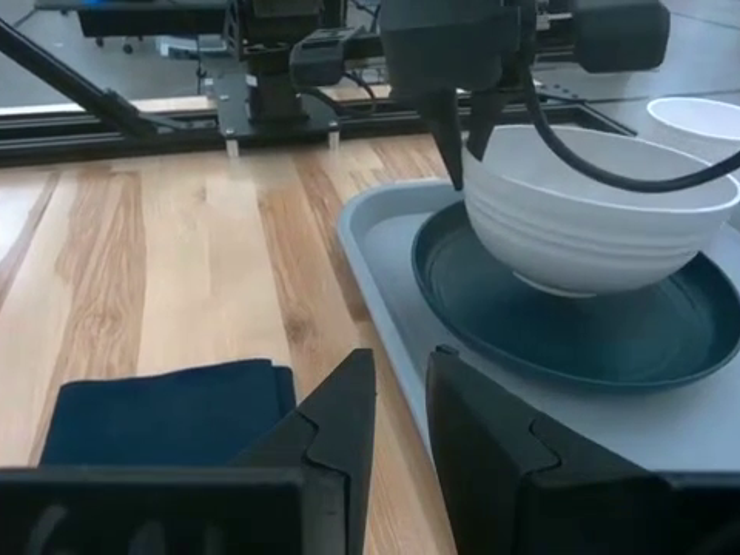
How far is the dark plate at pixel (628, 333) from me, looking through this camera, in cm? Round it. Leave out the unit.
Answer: 31
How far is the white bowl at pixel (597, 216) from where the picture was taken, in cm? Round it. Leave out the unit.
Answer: 25
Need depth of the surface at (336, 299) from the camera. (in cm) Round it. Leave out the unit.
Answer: 34
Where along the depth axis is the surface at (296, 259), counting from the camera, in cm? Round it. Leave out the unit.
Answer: 37
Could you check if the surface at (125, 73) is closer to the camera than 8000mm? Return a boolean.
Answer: true
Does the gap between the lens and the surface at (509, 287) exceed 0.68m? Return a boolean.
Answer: false
